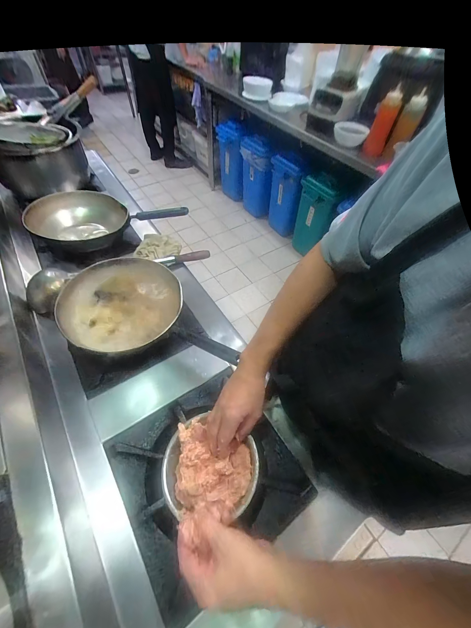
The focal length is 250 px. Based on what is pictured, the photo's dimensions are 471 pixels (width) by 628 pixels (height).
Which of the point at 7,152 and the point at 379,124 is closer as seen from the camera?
the point at 7,152

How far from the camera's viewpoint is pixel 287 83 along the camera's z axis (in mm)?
1368

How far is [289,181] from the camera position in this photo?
164.4 cm

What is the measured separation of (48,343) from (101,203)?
50.9 cm

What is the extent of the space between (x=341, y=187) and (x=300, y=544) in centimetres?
169.2

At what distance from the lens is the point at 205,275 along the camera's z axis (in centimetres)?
173.4

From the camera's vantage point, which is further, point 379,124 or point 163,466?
point 379,124

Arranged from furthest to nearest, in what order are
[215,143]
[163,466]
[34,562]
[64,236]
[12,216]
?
[215,143]
[12,216]
[64,236]
[163,466]
[34,562]

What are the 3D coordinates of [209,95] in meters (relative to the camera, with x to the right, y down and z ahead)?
(-0.168, -1.432, 1.640)

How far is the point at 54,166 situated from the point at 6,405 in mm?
793

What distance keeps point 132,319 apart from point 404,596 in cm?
61.4

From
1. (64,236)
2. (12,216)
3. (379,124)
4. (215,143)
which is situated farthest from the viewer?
(215,143)

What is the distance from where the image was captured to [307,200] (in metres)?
1.646

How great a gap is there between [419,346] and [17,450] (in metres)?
0.722

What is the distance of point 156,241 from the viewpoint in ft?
2.690

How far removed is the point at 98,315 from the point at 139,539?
17.47 inches

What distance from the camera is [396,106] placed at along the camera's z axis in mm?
1055

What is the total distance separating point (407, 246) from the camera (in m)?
0.240

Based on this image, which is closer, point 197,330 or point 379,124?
point 197,330

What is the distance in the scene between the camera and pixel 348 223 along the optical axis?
33.6 cm

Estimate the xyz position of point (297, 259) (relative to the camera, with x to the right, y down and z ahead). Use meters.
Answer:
(0.503, -0.446, 2.031)

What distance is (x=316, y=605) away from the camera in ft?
0.878

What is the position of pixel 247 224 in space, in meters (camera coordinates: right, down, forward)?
(0.098, -0.763, 2.124)
